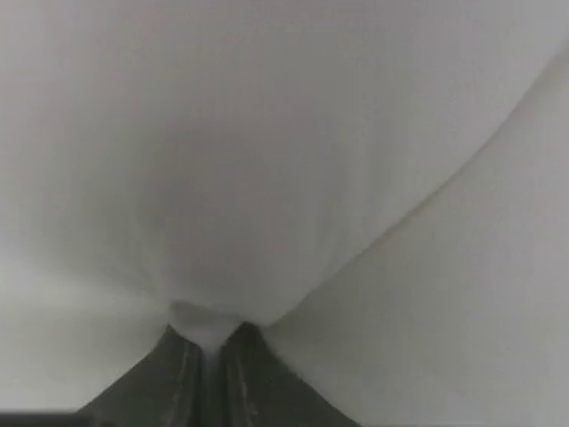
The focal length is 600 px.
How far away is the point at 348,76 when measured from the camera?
116 mm

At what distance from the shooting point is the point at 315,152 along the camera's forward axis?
0.396ft

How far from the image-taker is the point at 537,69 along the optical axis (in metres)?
0.119

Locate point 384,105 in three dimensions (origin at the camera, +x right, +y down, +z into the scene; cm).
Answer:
(1.9, -2.1, 11.9)

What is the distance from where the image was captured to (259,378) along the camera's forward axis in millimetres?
98

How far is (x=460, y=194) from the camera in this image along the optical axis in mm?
127

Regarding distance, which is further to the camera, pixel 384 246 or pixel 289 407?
pixel 384 246

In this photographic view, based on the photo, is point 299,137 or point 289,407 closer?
point 289,407

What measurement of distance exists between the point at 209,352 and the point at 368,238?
4.2 cm

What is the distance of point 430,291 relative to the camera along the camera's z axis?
13.1 centimetres

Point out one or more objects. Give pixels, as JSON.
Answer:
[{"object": "pillow", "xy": [261, 103]}]

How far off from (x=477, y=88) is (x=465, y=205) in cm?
2.4

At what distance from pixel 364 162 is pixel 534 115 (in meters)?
0.034

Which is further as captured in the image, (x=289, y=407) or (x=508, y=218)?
(x=508, y=218)

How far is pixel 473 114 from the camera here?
0.395 ft

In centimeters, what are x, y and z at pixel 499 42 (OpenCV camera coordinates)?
(3.9, -3.2, 11.7)

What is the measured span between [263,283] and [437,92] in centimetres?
5.2

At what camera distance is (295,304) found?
0.439ft
